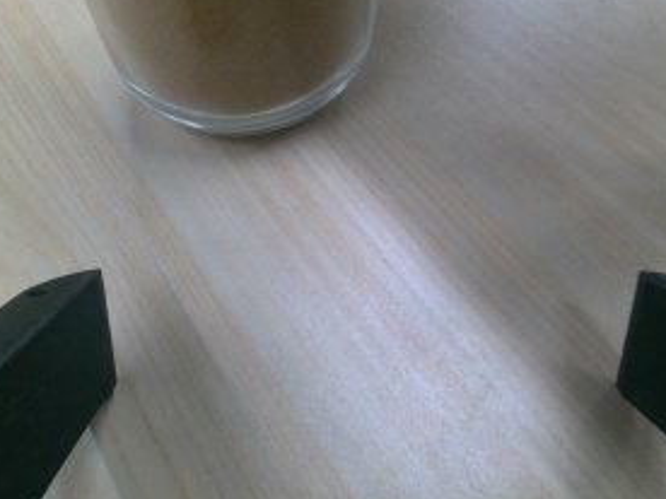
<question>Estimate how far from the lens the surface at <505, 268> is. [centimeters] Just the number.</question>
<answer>14.4</answer>
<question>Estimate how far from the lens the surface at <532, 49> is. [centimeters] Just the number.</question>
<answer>18.1</answer>
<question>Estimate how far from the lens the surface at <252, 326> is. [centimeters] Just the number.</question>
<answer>13.5</answer>
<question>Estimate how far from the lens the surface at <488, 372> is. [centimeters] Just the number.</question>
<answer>13.1</answer>
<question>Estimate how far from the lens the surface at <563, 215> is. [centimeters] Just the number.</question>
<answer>15.1</answer>
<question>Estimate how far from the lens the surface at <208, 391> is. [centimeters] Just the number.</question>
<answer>12.7</answer>
